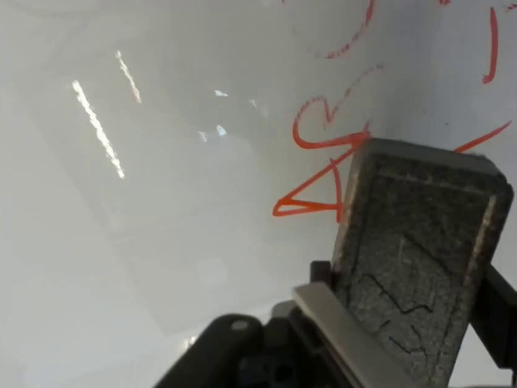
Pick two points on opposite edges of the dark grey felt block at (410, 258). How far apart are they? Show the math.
Physical size ≈ 4.7 cm
Endpoints: (337, 235), (480, 281)
Apparent size = √((480 - 337)² + (281 - 235)²) = 150 px
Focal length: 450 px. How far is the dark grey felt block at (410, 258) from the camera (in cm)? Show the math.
Distance from the camera = focal length × physical size / apparent size = 450 × 4.7 / 150 = 14.1 cm
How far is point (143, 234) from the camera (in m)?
0.24
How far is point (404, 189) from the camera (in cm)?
13.2
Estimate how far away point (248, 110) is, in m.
0.22
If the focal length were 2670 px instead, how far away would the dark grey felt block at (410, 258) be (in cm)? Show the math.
Distance from the camera = focal length × physical size / apparent size = 2670 × 4.7 / 150 = 83.7 cm
